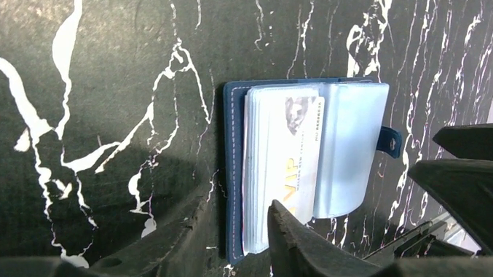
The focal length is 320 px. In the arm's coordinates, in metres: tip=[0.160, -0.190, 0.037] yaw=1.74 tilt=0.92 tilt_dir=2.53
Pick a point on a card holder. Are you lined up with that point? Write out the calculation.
Card holder: pixel (355, 137)
Where the gripper would land, going straight down: (205, 190)
Offset right in the image ≈ 0.114 m
Offset up in the image ≈ 0.017 m
Image right, in the arm's axes = (cos(yaw), sin(yaw)) = (cos(1.74), sin(1.74)) = (-0.168, 0.986)
Image up, in the arm's axes = (-sin(yaw), cos(yaw)) = (-0.986, -0.168)
Move = offset right × image right + offset up × image up = 0.114 × (-0.168, 0.986) + 0.017 × (-0.986, -0.168) = (-0.036, 0.110) m
Target = tip + move = (0.160, -0.190) + (-0.036, 0.110) = (0.124, -0.080) m
Distance to move = √((-0.036)² + 0.110²) = 0.116 m
Lined up (within 0.02 m)? 0.116 ≥ 0.02, so no
